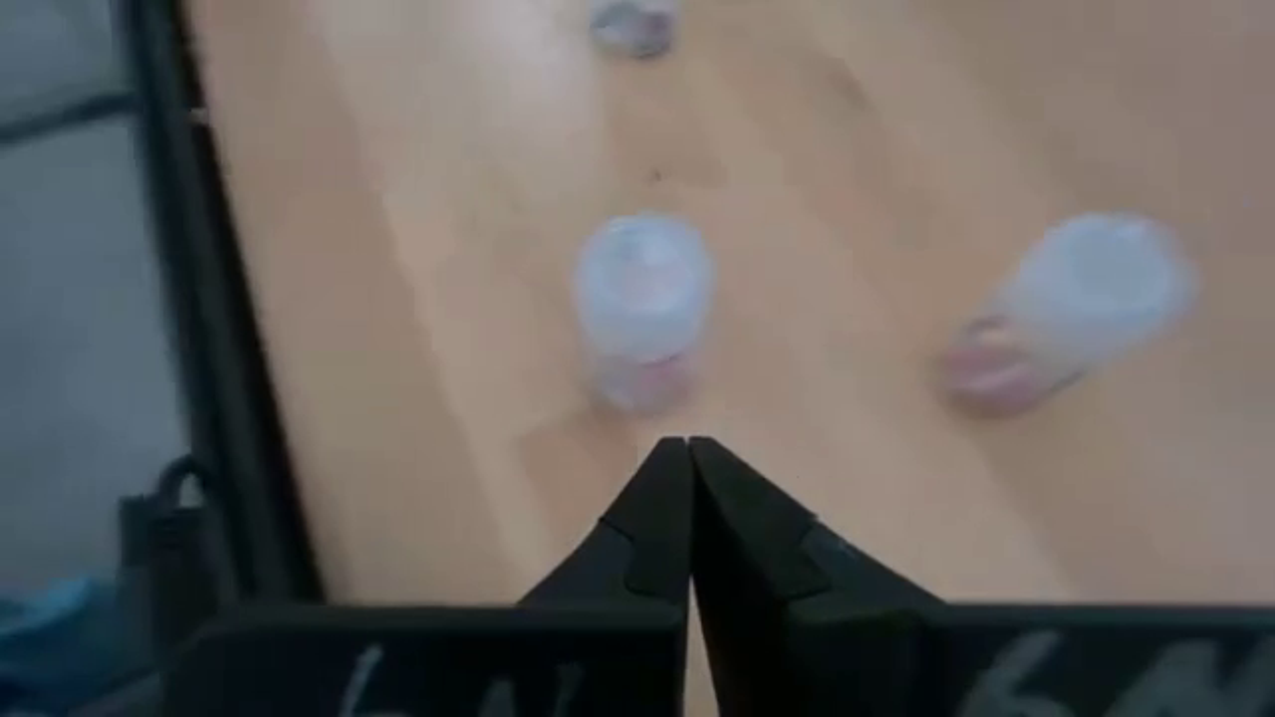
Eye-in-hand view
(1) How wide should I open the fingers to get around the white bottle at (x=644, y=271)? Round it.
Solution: 3 centimetres
